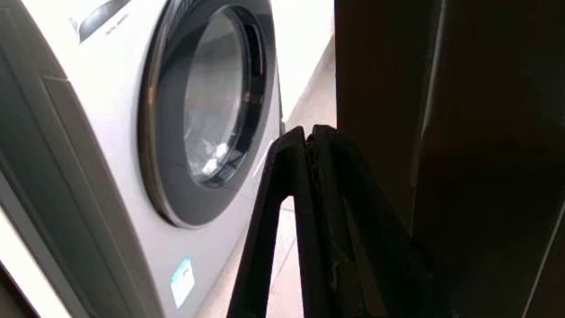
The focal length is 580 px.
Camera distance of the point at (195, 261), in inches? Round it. 45
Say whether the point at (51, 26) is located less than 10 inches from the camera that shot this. no
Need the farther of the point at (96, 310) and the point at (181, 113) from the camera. point at (96, 310)
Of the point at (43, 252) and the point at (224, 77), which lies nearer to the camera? point at (43, 252)
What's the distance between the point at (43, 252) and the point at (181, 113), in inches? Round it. 12
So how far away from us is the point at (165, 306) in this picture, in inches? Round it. 42
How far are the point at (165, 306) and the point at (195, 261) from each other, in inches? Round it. 4
